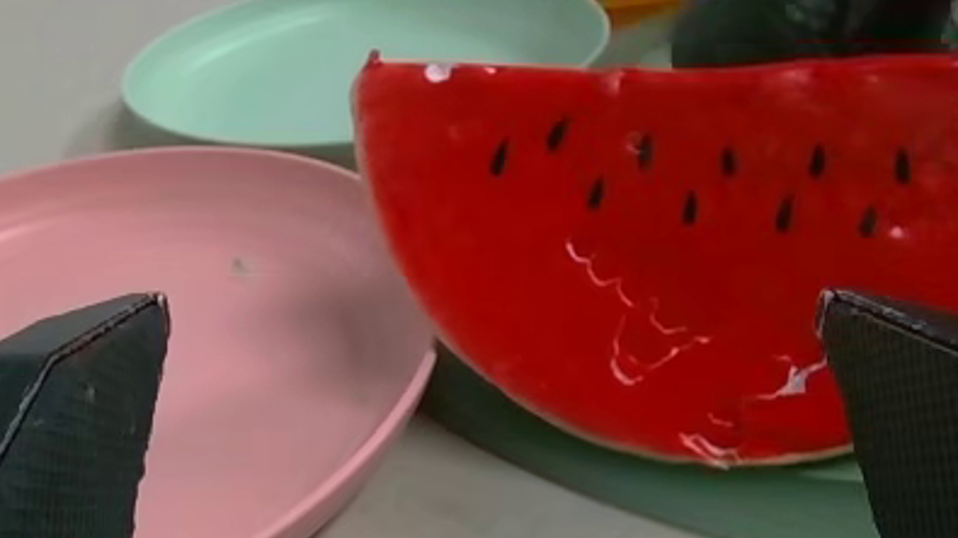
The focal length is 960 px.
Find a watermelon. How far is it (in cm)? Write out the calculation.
Position in the image: (748, 265)
Endpoints: (768, 65), (771, 463)
Span in pixels = sqrt((771 - 768)**2 + (463 - 65)**2) = 398 px
Physical span ~ 8.0 cm
Distance from the camera = focal length * physical span / span in pixels = 960 * 8.0 / 398 = 19.3 cm
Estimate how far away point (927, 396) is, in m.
0.08
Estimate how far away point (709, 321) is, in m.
0.19
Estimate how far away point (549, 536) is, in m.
0.19
